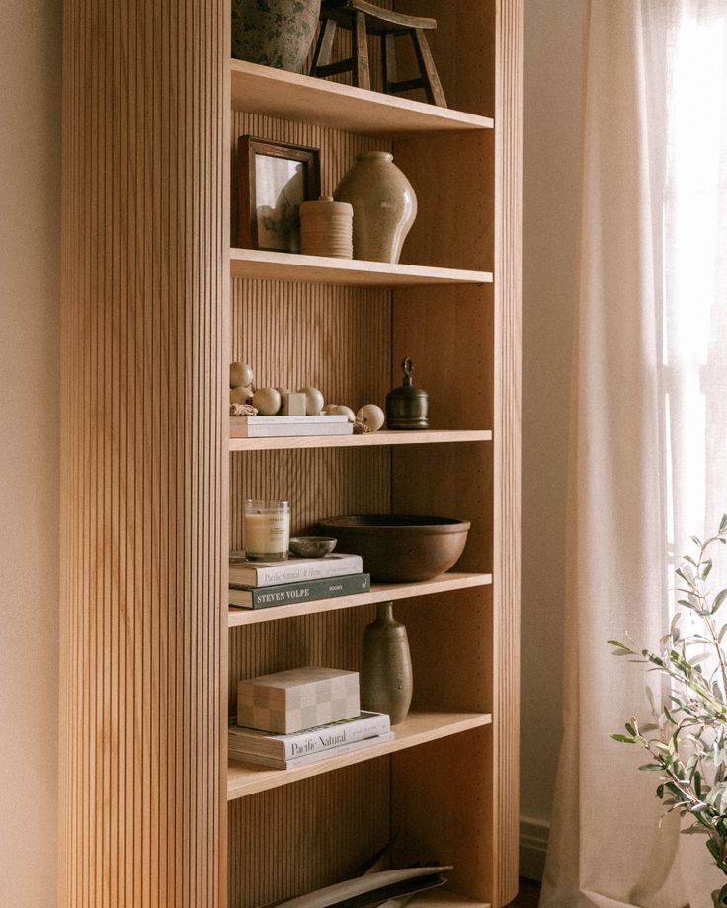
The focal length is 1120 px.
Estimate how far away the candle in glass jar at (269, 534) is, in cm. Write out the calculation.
Edge pixels: (266, 501), (266, 561)
Real size ≈ 11.4 cm
Size in pixels = 561 - 501 = 60 px
Depth = focal length × real size / size in pixels = 1120 × 11.4 / 60 = 212.8 cm
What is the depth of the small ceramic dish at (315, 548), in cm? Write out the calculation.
Edge pixels: (289, 547), (335, 547)
Real size ≈ 9.1 cm
Size in pixels = 335 - 289 = 46 px
Depth = focal length × real size / size in pixels = 1120 × 9.1 / 46 = 221.6 cm
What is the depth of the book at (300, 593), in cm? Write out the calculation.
Edge pixels: (228, 599), (370, 585)
Real size ≈ 26.6 cm
Size in pixels = √((370 - 228)² + (599 - 585)²) = 143 px
Depth = focal length × real size / size in pixels = 1120 × 26.6 / 143 = 208.3 cm
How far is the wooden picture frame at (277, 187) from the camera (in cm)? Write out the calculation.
Edge pixels: (279, 143), (279, 252)
Real size ≈ 21.9 cm
Size in pixels = 252 - 143 = 109 px
Depth = focal length × real size / size in pixels = 1120 × 21.9 / 109 = 225.0 cm
